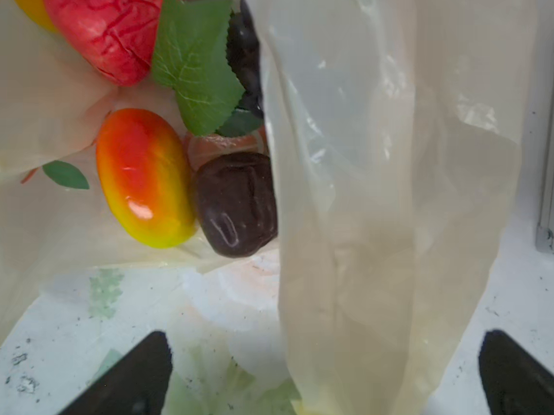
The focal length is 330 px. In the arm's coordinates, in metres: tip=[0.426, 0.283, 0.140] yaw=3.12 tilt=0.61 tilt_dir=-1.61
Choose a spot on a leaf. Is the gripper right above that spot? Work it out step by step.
Leaf: at (190, 57)
Going straight down, the gripper lands at: (318, 271)
Gap right in the picture ≈ -0.069 m
Gap up in the picture ≈ 0.115 m
Picture right, in the arm's axes = (cos(yaw), sin(yaw)) = (cos(3.12), sin(3.12)) = (-1.000, 0.022)
Picture up, in the arm's axes = (-sin(yaw), cos(yaw)) = (-0.022, -1.000)
Move = gap right × picture right + gap up × picture up = -0.069 × (-1.000, 0.022) + 0.115 × (-0.022, -1.000) = (0.066, -0.117) m
Target = tip + move = (0.426, 0.283) + (0.066, -0.117) = (0.492, 0.166) m
Length of the move = √(0.066² + (-0.117)²) = 0.134 m
Lined up (within 0.02 m)? 0.134 ≥ 0.02, so no
